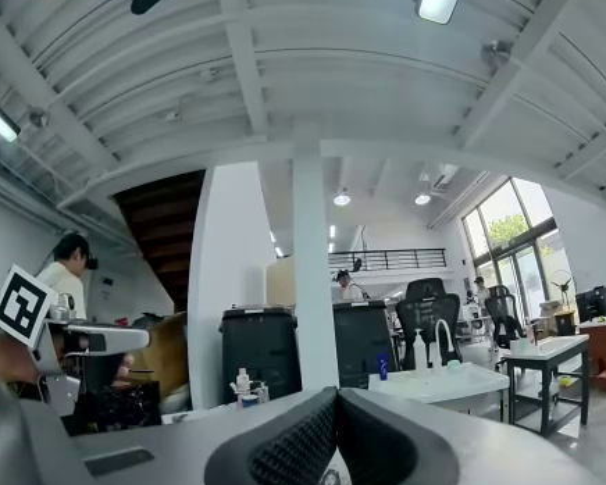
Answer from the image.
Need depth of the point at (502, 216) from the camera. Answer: The point at (502, 216) appears at a camera distance of 4.825 meters.
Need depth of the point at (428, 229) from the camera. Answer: The point at (428, 229) appears at a camera distance of 7.410 meters.
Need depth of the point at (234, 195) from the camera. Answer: The point at (234, 195) appears at a camera distance of 2.494 meters.
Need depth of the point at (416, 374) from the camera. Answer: The point at (416, 374) appears at a camera distance of 1.014 meters.
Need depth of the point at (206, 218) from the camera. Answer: The point at (206, 218) appears at a camera distance of 1.791 meters.
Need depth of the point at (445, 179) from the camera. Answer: The point at (445, 179) appears at a camera distance of 6.157 meters.
